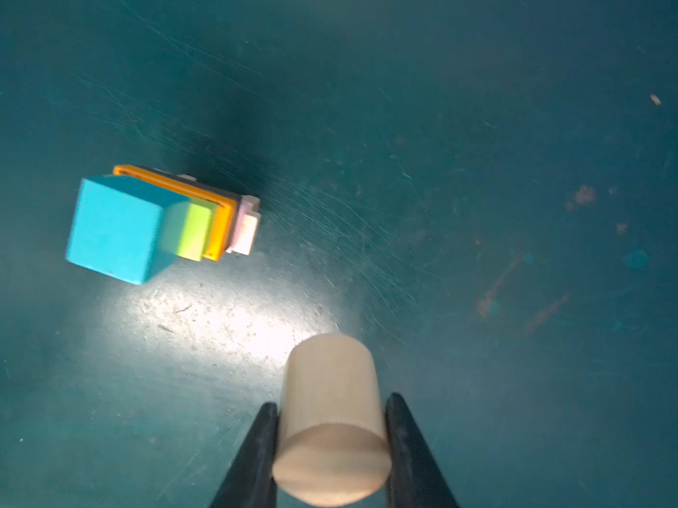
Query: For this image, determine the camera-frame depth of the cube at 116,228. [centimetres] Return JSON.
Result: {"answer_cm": 11.2}
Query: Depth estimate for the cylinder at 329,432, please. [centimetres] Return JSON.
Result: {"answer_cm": 6.8}
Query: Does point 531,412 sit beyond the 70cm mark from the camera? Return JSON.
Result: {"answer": false}
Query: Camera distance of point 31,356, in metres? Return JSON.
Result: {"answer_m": 0.262}
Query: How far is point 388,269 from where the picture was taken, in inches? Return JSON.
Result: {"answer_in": 10.4}
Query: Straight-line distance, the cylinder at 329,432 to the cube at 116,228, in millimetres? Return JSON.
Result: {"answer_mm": 100}
